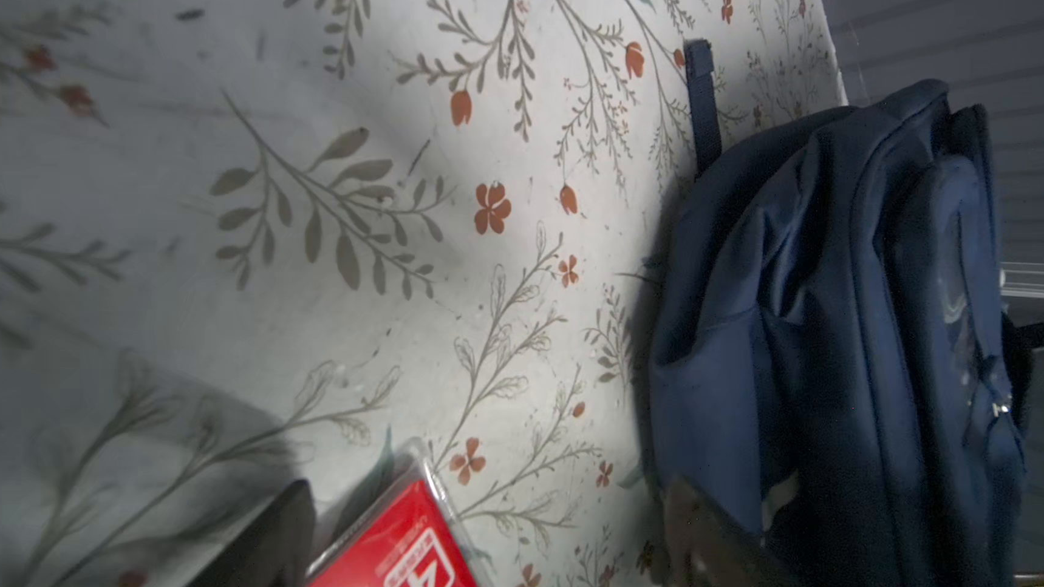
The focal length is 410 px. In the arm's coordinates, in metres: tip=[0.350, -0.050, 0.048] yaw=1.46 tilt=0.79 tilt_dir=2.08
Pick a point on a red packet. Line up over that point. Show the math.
Red packet: at (396, 581)
Spot straight below the gripper: (406, 446)
Error right in the picture ≈ -0.007 m
Error up in the picture ≈ -0.031 m
Picture right, in the arm's axes = (cos(yaw), sin(yaw)) = (cos(1.46), sin(1.46)) = (0.111, 0.994)
Picture up, in the arm's axes = (-sin(yaw), cos(yaw)) = (-0.994, 0.111)
Move = error right · picture right + error up · picture up = -0.007 · (0.111, 0.994) + (-0.031) · (-0.994, 0.111) = (0.030, -0.010) m
Goal = tip + move = (0.350, -0.050) + (0.030, -0.010) = (0.380, -0.060) m
Length of the move = √(0.030² + (-0.010)²) = 0.032 m
Lined up already (within 0.02 m)? 0.032 ≥ 0.02, so no
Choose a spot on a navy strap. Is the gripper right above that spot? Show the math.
Navy strap: at (700, 61)
Spot straight below the gripper: (406, 446)
Error right in the picture ≈ 0.168 m
Error up in the picture ≈ 0.146 m
Picture right, in the arm's axes = (cos(yaw), sin(yaw)) = (cos(1.46), sin(1.46)) = (0.111, 0.994)
Picture up, in the arm's axes = (-sin(yaw), cos(yaw)) = (-0.994, 0.111)
Move = error right · picture right + error up · picture up = 0.168 · (0.111, 0.994) + 0.146 · (-0.994, 0.111) = (-0.126, 0.183) m
Goal = tip + move = (0.350, -0.050) + (-0.126, 0.183) = (0.224, 0.133) m
Length of the move = √((-0.126)² + 0.183²) = 0.222 m
Lined up (within 0.02 m)? 0.222 ≥ 0.02, so no
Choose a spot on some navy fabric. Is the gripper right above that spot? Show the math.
Navy fabric: at (829, 371)
Spot straight below the gripper: (406, 446)
Error right in the picture ≈ 0.145 m
Error up in the picture ≈ 0.010 m
Picture right, in the arm's axes = (cos(yaw), sin(yaw)) = (cos(1.46), sin(1.46)) = (0.111, 0.994)
Picture up, in the arm's axes = (-sin(yaw), cos(yaw)) = (-0.994, 0.111)
Move = error right · picture right + error up · picture up = 0.145 · (0.111, 0.994) + 0.010 · (-0.994, 0.111) = (0.006, 0.145) m
Goal = tip + move = (0.350, -0.050) + (0.006, 0.145) = (0.356, 0.095) m
Length of the move = √(0.006² + 0.145²) = 0.145 m
Lined up (within 0.02 m)? 0.145 ≥ 0.02, so no
